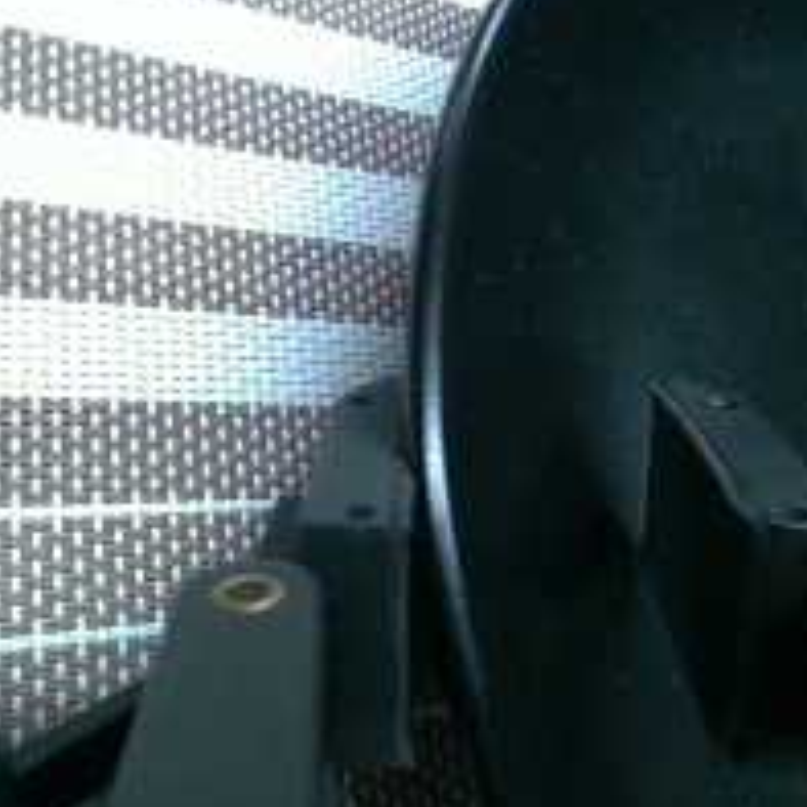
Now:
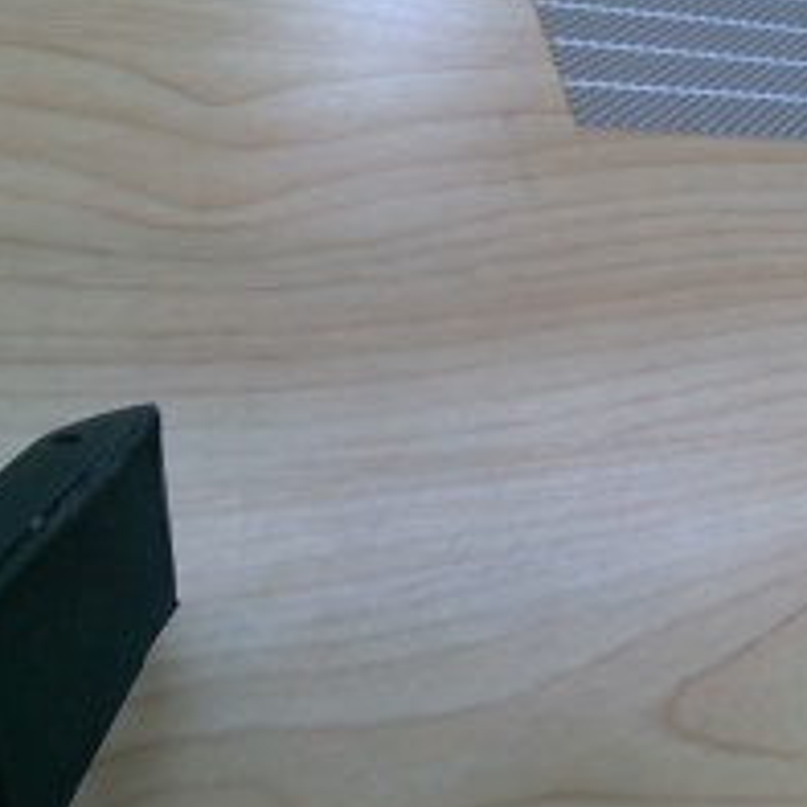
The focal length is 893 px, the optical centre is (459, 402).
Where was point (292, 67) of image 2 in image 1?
out of view
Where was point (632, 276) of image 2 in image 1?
out of view
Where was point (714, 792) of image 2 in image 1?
out of view
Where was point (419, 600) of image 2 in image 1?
out of view
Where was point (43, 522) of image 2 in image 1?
on the gripper
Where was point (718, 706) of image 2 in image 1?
out of view
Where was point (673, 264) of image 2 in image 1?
out of view
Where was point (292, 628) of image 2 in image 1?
out of view
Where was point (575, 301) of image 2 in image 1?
out of view
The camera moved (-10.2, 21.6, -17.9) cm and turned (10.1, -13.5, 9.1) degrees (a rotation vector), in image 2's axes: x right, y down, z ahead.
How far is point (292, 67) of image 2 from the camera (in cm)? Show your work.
In image 1: out of view, so can't triangulate
Estimated depth ≈ 17.0 cm
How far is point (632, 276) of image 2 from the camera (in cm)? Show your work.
In image 1: out of view, so can't triangulate
Estimated depth ≈ 16.8 cm
